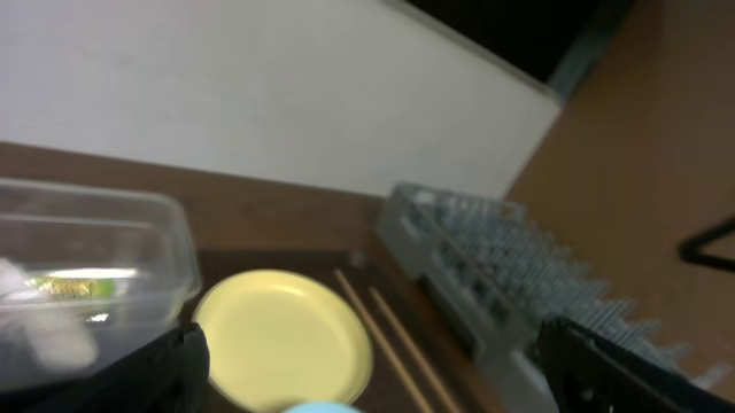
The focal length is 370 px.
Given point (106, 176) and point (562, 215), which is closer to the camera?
point (106, 176)

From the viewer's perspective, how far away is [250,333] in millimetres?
385

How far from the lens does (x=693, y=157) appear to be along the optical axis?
2.560 feet

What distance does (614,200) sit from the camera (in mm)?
883

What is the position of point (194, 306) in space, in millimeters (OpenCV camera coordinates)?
(-181, 103, 382)

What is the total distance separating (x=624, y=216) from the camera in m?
0.865

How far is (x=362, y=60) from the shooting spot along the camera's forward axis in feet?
2.108

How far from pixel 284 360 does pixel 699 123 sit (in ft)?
3.072

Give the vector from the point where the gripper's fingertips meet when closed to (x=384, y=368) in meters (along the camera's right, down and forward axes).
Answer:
(0.017, 0.153, 0.333)

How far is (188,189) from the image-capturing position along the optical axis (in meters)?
0.555

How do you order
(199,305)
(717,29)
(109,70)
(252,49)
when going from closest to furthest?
(199,305) → (109,70) → (252,49) → (717,29)

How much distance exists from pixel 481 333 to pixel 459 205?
0.347 m

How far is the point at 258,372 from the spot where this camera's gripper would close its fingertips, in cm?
30.3

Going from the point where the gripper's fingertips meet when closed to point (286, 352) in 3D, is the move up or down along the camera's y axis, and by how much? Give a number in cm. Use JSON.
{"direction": "down", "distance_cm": 11.7}

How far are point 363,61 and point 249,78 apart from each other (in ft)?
0.644

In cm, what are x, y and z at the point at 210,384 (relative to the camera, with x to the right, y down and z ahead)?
(-13.9, 15.5, 32.2)

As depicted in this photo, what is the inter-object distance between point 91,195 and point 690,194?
102.2 centimetres

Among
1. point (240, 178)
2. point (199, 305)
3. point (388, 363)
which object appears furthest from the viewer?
point (240, 178)

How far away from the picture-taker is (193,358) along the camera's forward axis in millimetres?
88

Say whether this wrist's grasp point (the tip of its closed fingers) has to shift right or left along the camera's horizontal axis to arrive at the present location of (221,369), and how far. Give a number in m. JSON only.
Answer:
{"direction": "left", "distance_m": 0.134}

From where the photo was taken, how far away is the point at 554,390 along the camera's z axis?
3.53 inches

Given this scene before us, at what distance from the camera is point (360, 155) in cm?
76.5

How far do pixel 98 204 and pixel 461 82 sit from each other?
2.231 ft

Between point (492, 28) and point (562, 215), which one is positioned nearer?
point (492, 28)

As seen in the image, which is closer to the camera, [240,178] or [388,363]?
[388,363]

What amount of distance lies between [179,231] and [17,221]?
0.124 metres

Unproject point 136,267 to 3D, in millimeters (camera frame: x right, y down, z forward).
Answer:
(-234, 61, 369)
